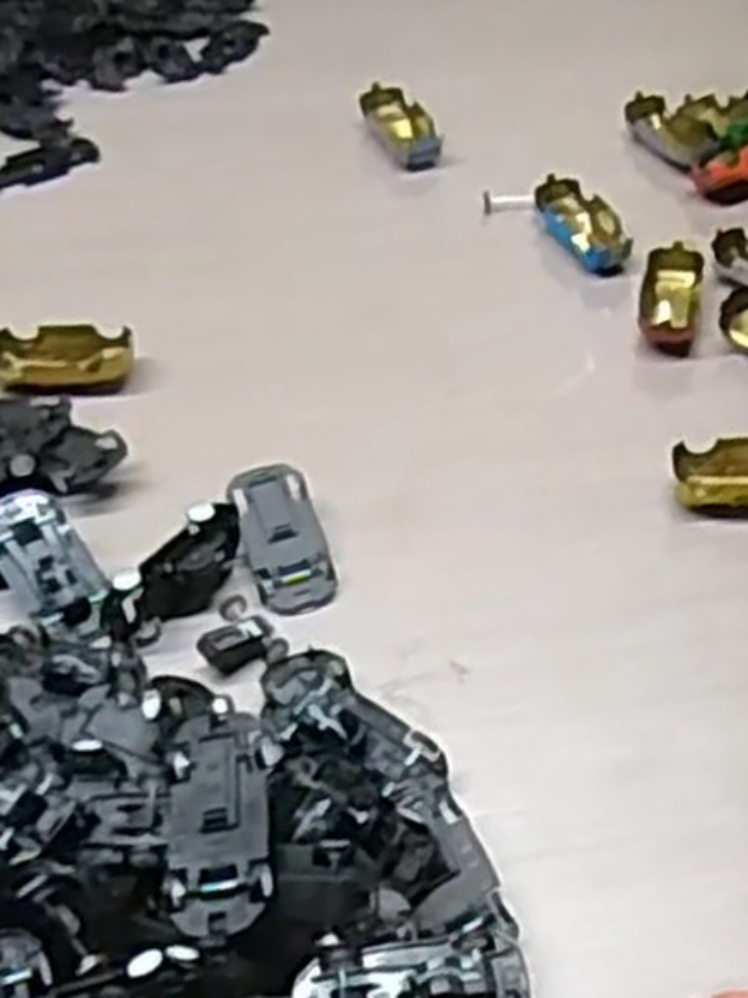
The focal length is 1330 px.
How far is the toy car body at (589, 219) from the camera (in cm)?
66.2
